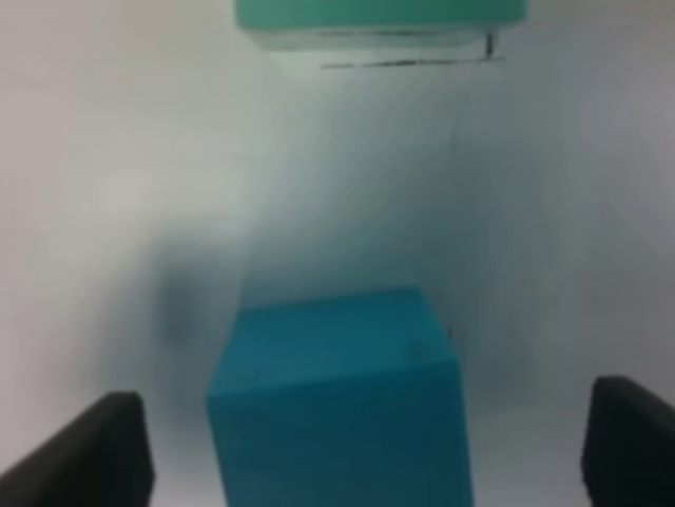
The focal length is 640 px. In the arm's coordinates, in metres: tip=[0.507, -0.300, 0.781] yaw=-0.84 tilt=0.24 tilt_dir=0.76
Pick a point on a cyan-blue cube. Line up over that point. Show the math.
Cyan-blue cube: pixel (338, 401)
Going straight down, the gripper lands at: (353, 414)
Error right in the picture ≈ -0.004 m
Error up in the picture ≈ 0.009 m
Picture right, in the arm's axes = (cos(yaw), sin(yaw)) = (cos(-0.84), sin(-0.84)) = (0.667, -0.745)
Picture up, in the arm's axes = (-sin(yaw), cos(yaw)) = (0.745, 0.667)
Move = error right × picture right + error up × picture up = -0.004 × (0.667, -0.745) + 0.009 × (0.745, 0.667) = (0.004, 0.009) m
New position = tip + move = (0.507, -0.300) + (0.004, 0.009) = (0.511, -0.291) m
Length of the move = √(0.004² + 0.009²) = 0.010 m
Lined up before the move (within 0.02 m)? 0.010 < 0.02, so yes
